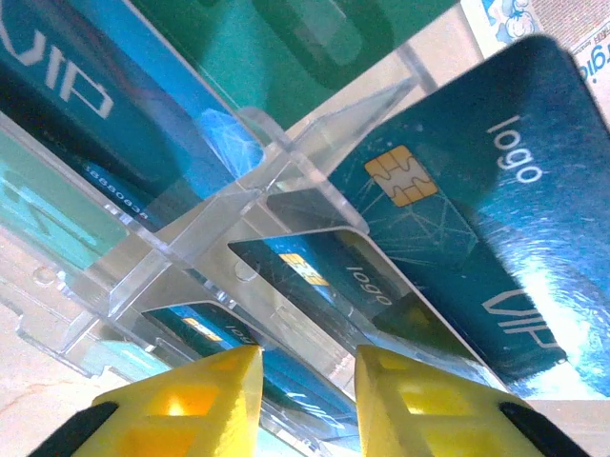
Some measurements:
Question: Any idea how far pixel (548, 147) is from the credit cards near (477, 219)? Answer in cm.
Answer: 1.8 cm

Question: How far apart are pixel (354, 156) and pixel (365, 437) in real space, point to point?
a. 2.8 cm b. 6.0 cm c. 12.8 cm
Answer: b. 6.0 cm

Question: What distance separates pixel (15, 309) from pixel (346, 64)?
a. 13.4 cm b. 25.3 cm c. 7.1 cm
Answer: a. 13.4 cm

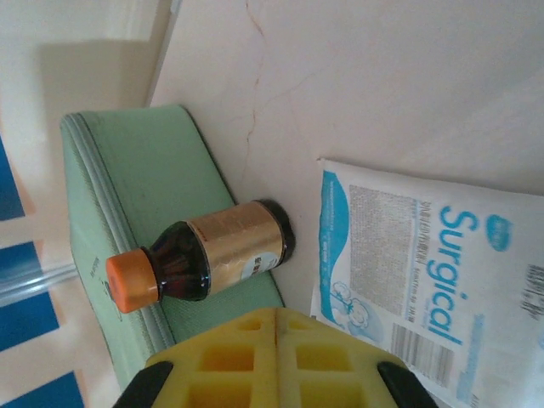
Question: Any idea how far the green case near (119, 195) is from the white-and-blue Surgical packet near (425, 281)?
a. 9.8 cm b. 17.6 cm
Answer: b. 17.6 cm

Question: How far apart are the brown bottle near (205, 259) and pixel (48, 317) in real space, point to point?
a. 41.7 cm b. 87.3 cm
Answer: b. 87.3 cm

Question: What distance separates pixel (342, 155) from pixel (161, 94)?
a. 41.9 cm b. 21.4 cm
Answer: b. 21.4 cm

